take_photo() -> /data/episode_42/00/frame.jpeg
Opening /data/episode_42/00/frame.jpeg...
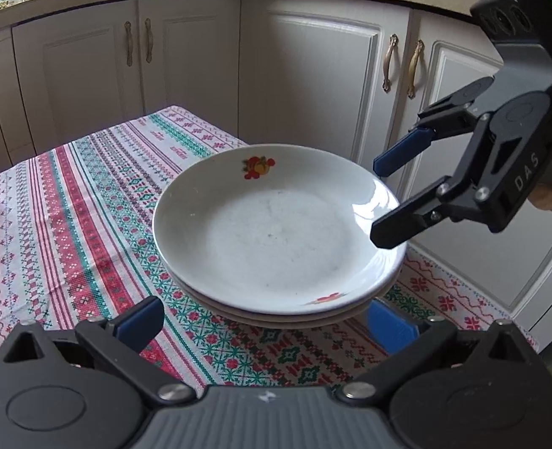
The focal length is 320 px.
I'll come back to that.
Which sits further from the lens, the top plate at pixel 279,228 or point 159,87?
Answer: Probably point 159,87.
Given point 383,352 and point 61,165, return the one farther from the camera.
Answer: Point 61,165 is further away.
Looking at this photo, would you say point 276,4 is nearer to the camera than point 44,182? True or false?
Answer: false
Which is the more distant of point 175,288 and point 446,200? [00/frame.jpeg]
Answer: Farther: point 175,288
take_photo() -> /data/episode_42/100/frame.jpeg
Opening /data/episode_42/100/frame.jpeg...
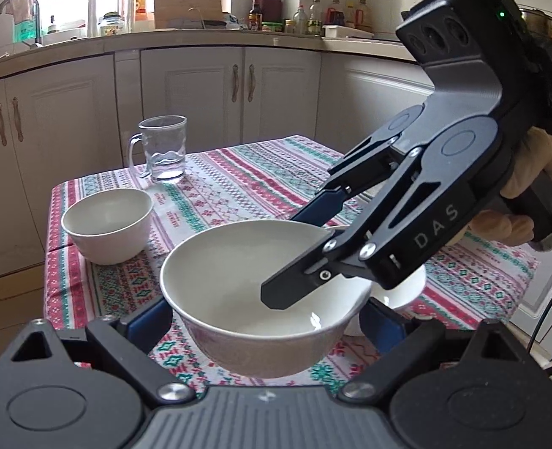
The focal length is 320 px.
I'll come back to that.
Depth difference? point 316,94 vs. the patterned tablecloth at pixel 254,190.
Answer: 81.5 cm.
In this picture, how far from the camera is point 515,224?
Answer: Close to 13.4 cm.
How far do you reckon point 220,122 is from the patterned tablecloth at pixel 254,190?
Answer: That's roughly 74.8 cm.
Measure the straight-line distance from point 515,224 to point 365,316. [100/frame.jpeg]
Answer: Just about 9.9 cm.
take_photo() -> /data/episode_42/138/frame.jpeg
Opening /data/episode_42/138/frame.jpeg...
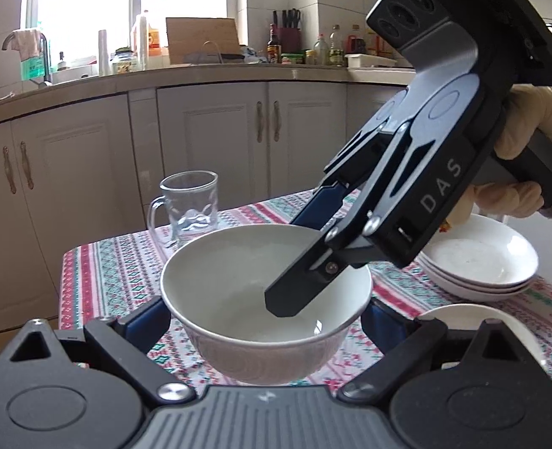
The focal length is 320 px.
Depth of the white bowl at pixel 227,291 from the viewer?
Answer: That's 19.1 cm.
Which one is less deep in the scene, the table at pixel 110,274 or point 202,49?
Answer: I'd say the table at pixel 110,274.
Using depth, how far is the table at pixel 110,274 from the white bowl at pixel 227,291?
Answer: Straight line: 27.1 cm.
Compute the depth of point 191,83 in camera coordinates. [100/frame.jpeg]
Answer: That's 100.0 cm.
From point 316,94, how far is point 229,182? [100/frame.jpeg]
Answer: 98.2 cm or so.
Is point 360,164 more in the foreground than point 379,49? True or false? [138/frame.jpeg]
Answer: true
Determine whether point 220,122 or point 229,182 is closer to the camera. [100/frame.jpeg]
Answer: point 229,182
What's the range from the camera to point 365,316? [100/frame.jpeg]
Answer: I'd estimate 13.4 cm.
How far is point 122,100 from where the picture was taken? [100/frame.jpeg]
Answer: Around 89.0 cm.
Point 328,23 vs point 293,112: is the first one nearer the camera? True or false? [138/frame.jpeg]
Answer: false
